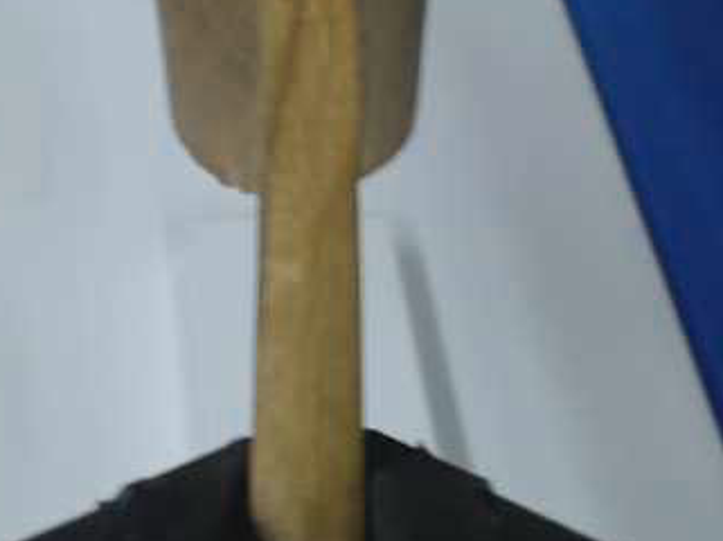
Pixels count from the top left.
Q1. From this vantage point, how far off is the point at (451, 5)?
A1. ~48.8 cm

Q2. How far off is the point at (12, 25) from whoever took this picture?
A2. ~45.0 cm

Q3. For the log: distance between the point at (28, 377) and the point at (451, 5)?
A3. ~19.9 cm

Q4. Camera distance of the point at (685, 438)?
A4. ~38.7 cm

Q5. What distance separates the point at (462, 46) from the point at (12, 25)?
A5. ~14.1 cm

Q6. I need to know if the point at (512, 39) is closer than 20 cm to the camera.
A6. Nope

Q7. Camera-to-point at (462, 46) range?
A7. ~47.6 cm

